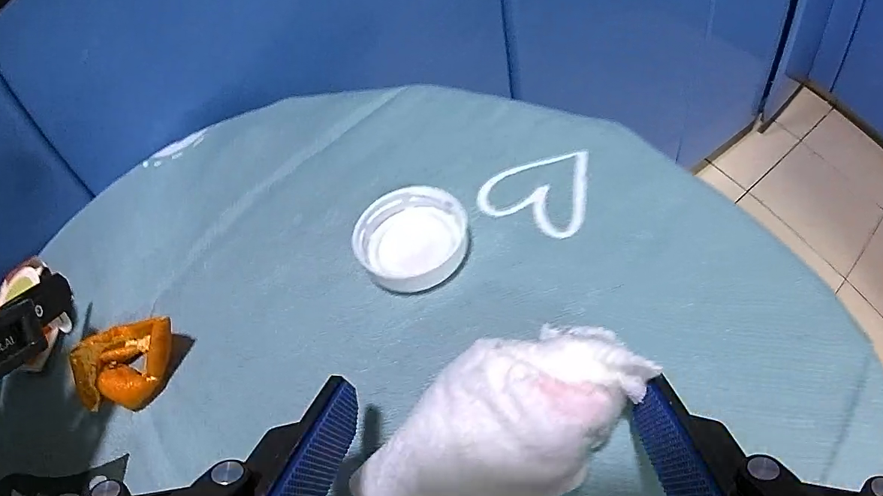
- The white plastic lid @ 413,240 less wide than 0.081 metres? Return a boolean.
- True
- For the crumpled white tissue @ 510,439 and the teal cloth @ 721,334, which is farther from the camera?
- The teal cloth.
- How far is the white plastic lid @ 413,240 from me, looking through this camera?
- 15.8 centimetres.
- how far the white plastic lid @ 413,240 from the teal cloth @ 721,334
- 10.8 centimetres.
